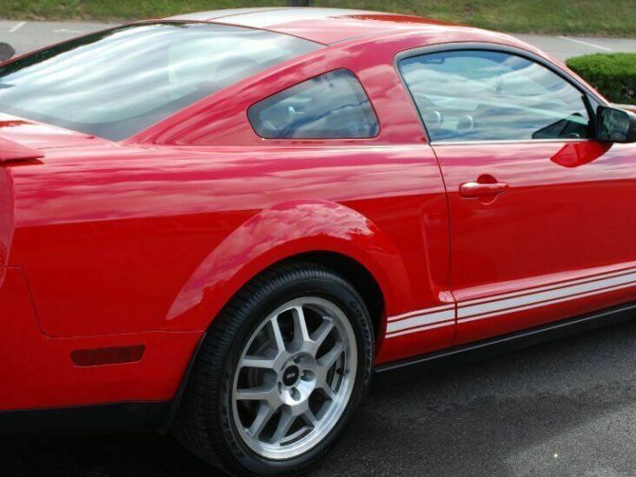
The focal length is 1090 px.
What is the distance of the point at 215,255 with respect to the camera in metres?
3.26

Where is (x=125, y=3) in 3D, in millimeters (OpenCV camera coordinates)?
(-5042, -6149, 28218)

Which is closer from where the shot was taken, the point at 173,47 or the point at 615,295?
the point at 173,47

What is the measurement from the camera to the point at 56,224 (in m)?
2.96

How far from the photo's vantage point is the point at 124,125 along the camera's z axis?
3.45 meters

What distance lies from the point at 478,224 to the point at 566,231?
550 millimetres

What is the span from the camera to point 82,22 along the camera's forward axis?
86.6ft

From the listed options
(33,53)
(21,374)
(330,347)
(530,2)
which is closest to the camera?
(21,374)

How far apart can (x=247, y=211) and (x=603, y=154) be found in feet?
6.38

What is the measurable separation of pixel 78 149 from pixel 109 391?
0.72 meters

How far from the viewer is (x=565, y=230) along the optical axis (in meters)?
4.45

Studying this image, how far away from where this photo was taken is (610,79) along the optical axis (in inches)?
526

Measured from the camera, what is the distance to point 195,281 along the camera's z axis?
322 cm

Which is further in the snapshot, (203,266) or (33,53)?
(33,53)

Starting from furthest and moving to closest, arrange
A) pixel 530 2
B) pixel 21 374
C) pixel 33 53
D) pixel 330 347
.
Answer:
pixel 530 2 → pixel 33 53 → pixel 330 347 → pixel 21 374

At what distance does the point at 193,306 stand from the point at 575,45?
25.2 m

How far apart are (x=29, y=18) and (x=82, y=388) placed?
24.7 meters

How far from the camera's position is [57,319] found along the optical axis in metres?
2.99

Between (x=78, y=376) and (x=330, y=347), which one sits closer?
(x=78, y=376)

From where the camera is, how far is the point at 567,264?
14.8 feet

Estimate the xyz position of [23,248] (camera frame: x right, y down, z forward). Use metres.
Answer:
(-0.80, 0.03, 2.91)

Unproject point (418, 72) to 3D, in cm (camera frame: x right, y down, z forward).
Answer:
(38, -63, 415)

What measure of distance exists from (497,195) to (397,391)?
3.29ft
